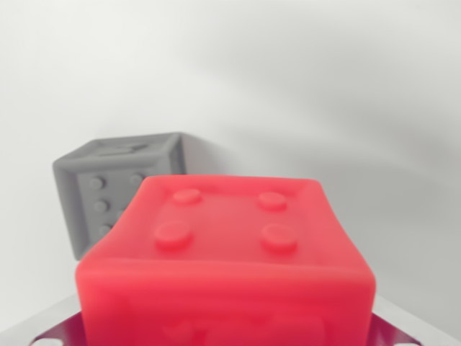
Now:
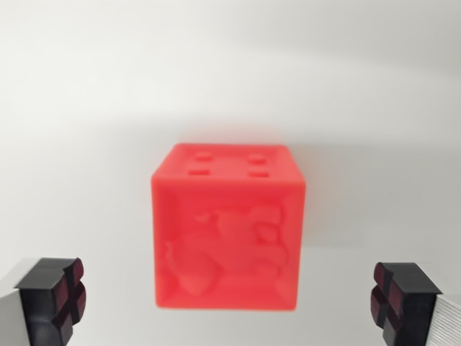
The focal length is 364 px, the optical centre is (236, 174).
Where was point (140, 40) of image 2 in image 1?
out of view
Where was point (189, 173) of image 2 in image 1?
moved
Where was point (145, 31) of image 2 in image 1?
out of view
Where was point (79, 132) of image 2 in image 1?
out of view
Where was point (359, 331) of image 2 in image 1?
out of view
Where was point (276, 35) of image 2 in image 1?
out of view
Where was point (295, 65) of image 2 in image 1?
out of view
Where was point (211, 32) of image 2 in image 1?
out of view
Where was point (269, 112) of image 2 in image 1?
out of view
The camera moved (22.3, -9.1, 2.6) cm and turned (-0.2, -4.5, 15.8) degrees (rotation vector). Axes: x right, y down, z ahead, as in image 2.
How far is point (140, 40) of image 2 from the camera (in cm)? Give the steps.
Same point in image 1: out of view, so can't triangulate
Depth by eye: about 16.1 cm
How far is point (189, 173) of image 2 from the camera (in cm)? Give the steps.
Same point in image 1: it moved, so can't triangulate
Depth by eye: about 13.5 cm
